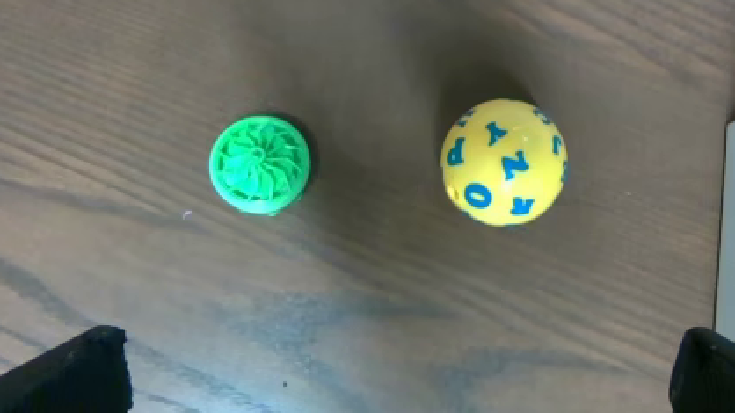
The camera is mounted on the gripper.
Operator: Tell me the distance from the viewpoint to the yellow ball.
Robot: approximately 0.27 meters
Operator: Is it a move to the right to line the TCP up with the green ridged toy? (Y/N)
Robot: N
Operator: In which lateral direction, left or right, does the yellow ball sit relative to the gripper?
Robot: right
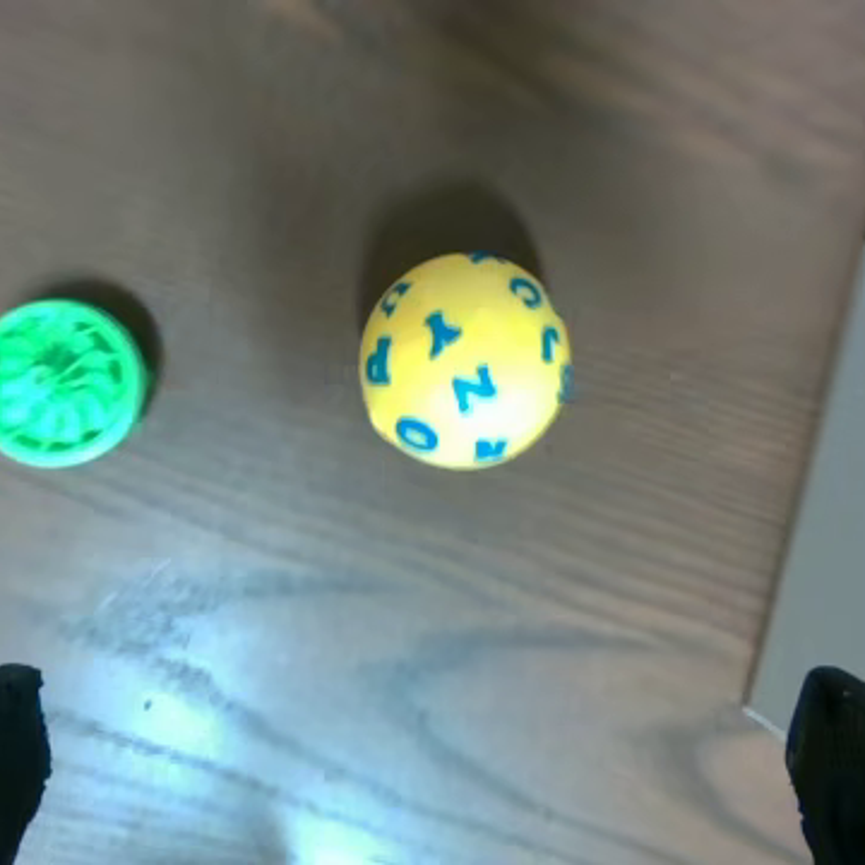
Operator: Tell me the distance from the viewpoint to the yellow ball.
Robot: approximately 0.21 meters
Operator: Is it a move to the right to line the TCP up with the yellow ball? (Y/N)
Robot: Y
